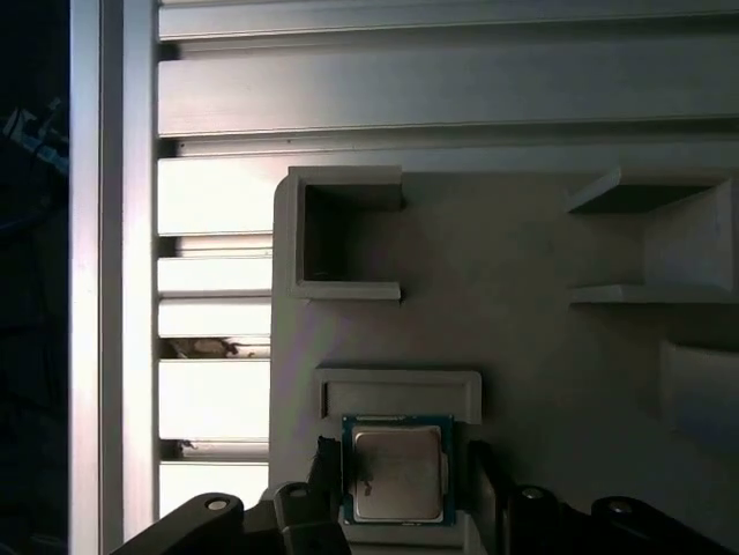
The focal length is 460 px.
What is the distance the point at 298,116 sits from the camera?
179 mm

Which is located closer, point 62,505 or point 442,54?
point 442,54

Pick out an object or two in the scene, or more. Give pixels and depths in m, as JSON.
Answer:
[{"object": "pale grey holder fixture", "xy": [543, 348], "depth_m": 0.164}, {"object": "cpu", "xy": [398, 472], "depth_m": 0.152}]

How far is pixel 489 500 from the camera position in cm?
11.8

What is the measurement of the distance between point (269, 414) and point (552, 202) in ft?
0.42

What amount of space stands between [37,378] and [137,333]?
1088 millimetres

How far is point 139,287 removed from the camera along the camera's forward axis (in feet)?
0.59

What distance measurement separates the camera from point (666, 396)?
0.16 metres

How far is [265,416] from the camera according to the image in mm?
177

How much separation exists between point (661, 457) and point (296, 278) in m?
0.14

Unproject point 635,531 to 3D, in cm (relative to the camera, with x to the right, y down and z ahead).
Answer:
(5.4, 5.0, 9.2)

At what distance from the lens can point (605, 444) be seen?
16.2 cm

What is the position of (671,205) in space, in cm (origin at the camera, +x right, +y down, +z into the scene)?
(9.8, -2.6, 14.6)

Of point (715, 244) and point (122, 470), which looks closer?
point (715, 244)

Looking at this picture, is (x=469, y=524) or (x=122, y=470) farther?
(x=122, y=470)

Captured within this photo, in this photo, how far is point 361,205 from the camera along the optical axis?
16.0 centimetres

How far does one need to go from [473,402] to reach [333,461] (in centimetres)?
5.3

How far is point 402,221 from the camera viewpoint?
168 mm
